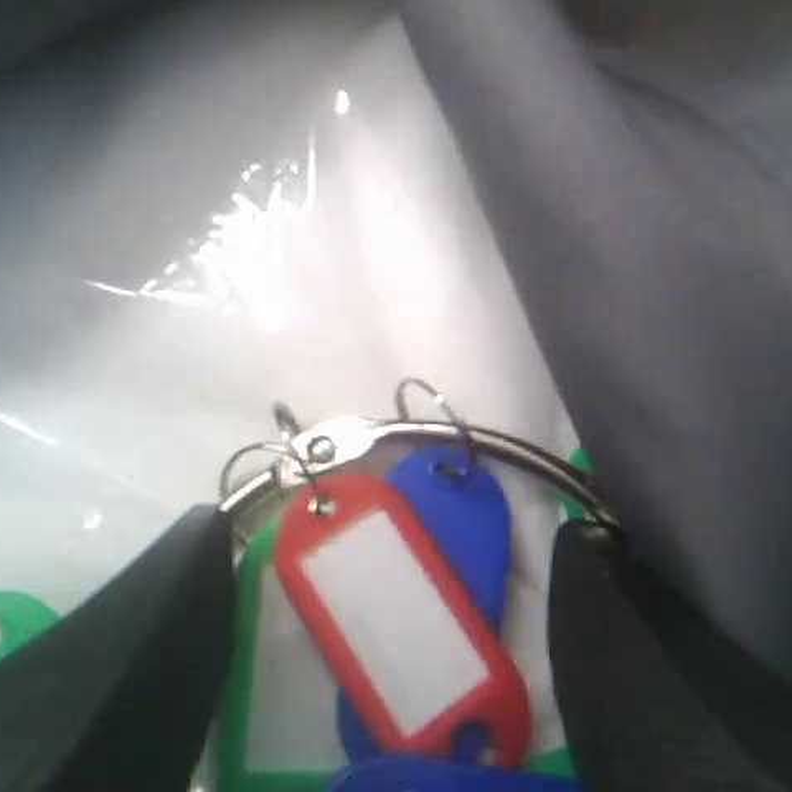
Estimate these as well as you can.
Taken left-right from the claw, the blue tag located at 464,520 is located 1.1cm to the right.
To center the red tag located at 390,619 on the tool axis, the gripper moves 0.0cm to the left and 0.2cm down.
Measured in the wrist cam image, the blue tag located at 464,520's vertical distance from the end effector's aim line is 0.6cm up.
